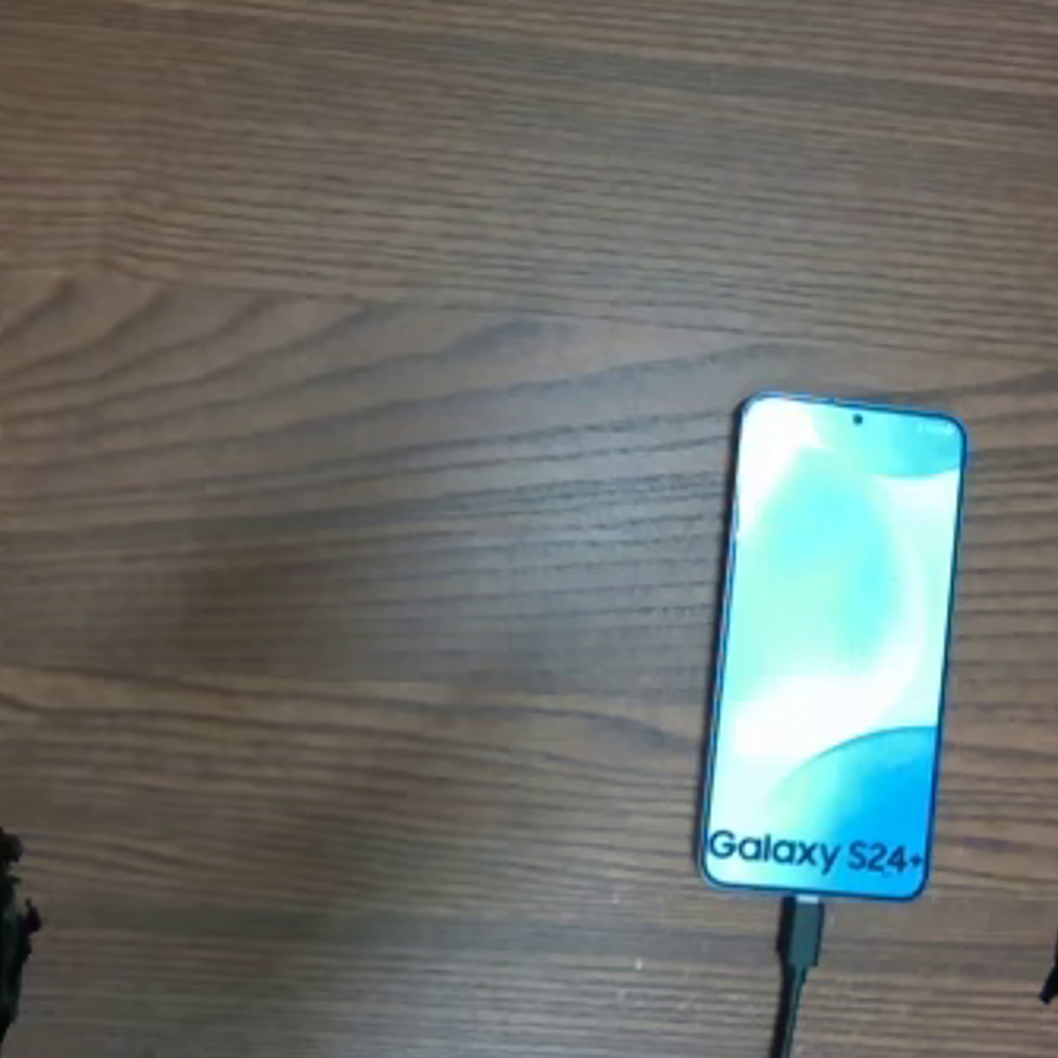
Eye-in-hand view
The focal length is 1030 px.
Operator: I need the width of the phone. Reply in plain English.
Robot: The breadth of the phone is about 74 millimeters.
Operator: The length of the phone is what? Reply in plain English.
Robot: In the real world, the longest dimension of the phone is about 156 millimeters.
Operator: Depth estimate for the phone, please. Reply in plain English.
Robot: In this image, the depth of the phone is roughly 328 millimeters.
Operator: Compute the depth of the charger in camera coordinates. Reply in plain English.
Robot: The charger appears at a camera distance of 325 millimeters.
